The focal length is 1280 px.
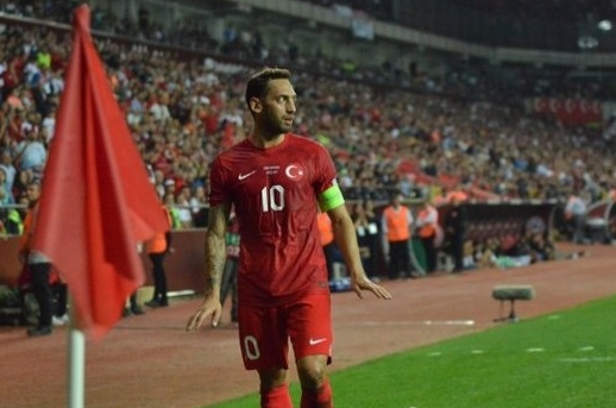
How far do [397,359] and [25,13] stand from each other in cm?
2264

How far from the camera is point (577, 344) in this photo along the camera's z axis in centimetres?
1368

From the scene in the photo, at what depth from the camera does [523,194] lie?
4202 centimetres

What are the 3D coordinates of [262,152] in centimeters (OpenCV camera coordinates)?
(-25, -28, 695)

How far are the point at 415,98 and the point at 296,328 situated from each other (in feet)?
166

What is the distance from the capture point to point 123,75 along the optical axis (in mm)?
31113

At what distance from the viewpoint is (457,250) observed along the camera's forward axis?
3025 centimetres

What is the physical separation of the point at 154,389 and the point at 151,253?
984 cm

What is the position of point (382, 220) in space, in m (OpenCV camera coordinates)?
(1.65, 0.37, 28.43)

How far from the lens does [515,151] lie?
54.8 m

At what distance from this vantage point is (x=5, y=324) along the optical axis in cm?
1935

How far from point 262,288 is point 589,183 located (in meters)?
47.7

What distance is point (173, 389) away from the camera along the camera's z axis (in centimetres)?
1199

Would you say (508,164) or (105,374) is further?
(508,164)

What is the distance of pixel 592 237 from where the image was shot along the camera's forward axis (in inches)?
1694

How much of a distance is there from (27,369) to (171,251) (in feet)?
32.2

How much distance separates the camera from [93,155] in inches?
174

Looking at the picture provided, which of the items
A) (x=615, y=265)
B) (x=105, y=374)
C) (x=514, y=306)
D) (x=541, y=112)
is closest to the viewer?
(x=105, y=374)

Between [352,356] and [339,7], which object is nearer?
[352,356]

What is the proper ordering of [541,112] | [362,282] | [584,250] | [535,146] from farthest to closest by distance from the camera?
[541,112]
[535,146]
[584,250]
[362,282]

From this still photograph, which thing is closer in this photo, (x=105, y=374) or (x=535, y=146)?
(x=105, y=374)

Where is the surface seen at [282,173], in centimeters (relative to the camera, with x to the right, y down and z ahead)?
(-14, -17, 684)

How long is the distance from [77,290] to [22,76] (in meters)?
22.9
